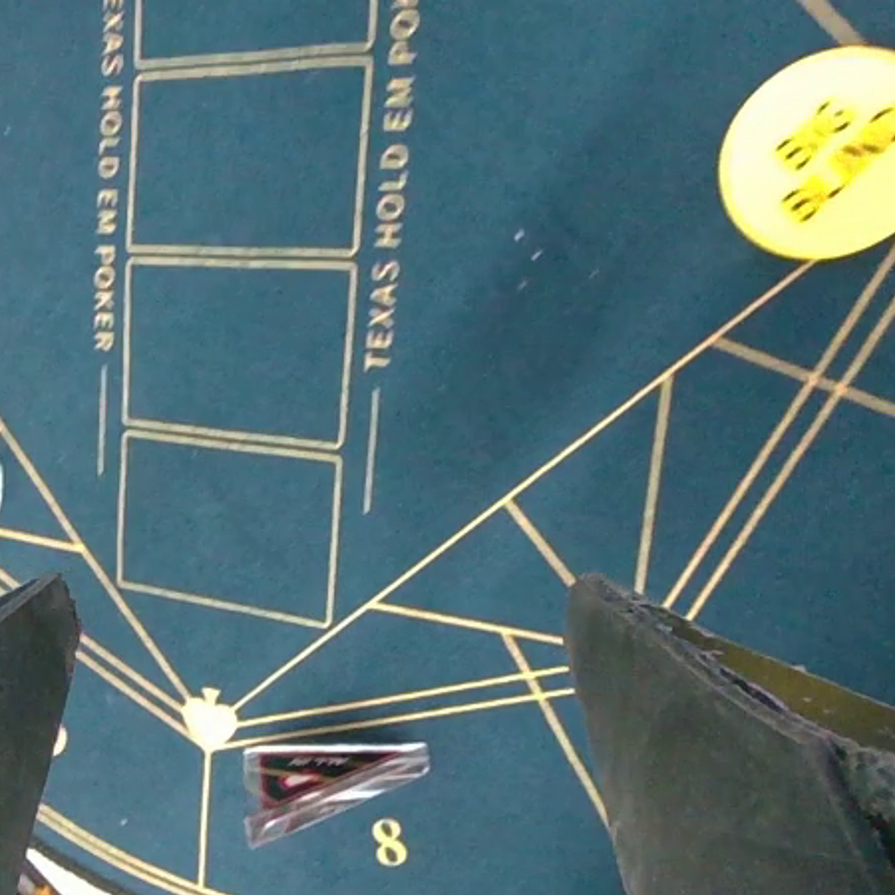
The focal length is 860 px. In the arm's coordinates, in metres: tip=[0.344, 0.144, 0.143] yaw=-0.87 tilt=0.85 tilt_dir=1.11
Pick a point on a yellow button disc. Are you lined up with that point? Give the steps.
Yellow button disc: at (836, 152)
Where the gripper would land if it went straight down: (497, 500)
Offset right in the image ≈ 0.086 m
Offset up in the image ≈ 0.095 m
Image right, in the arm's axes = (cos(yaw), sin(yaw)) = (cos(-0.87), sin(-0.87)) = (0.645, -0.764)
Image up, in the arm's axes = (-sin(yaw), cos(yaw)) = (0.764, 0.645)
Move = offset right × image right + offset up × image up = 0.086 × (0.645, -0.764) + 0.095 × (0.764, 0.645) = (0.128, -0.004) m
Goal = tip + move = (0.344, 0.144) + (0.128, -0.004) = (0.472, 0.140) m
Length of the move = √(0.128² + (-0.004)²) = 0.128 m
Lined up (within 0.02 m)? 0.128 ≥ 0.02, so no
